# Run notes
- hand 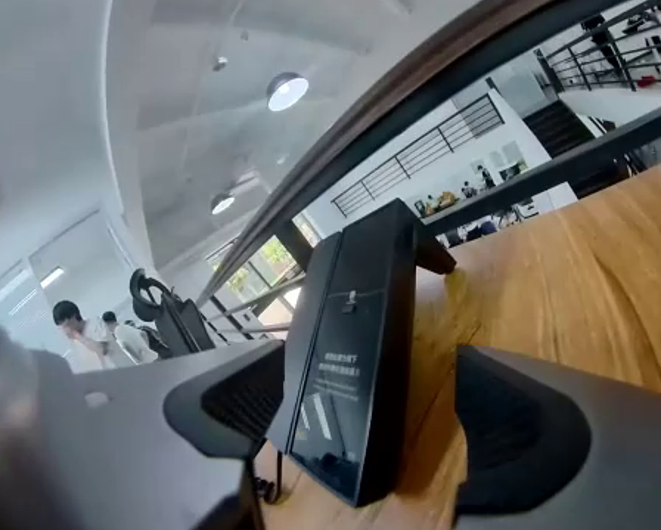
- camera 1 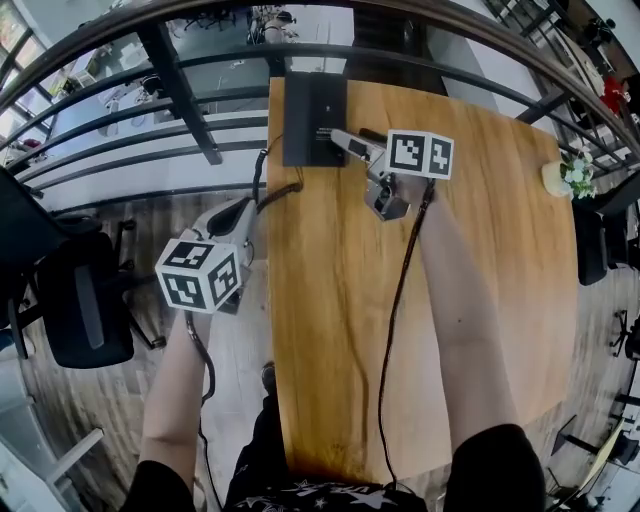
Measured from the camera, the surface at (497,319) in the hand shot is fourteen centimetres away.
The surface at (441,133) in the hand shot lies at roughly four hundred fifty centimetres from the camera.
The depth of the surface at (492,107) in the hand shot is three hundred forty-seven centimetres.
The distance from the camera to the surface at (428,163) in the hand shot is five hundred fourteen centimetres.
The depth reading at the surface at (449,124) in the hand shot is four hundred twenty-seven centimetres.
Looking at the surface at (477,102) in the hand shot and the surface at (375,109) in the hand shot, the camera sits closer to the surface at (375,109) in the hand shot.
